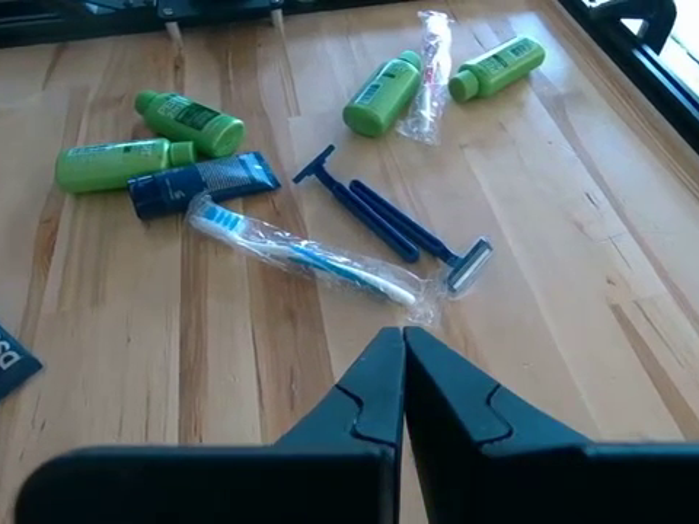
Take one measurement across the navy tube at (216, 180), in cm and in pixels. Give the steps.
Real span ≈ 10.1 cm
Edges: (133, 200), (272, 168)
Span in the image = √((272 - 133)² + (200 - 168)²) = 143 px
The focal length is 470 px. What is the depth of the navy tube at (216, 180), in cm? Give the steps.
Distance from the camera = focal length × real span / span in the image = 470 × 10.1 / 143 = 33.2 cm
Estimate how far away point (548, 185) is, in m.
0.357
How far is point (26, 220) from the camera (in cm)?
34.1
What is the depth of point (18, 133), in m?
0.398
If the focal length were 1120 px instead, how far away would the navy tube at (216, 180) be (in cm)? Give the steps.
Distance from the camera = focal length × real span / span in the image = 1120 × 10.1 / 143 = 79.1 cm
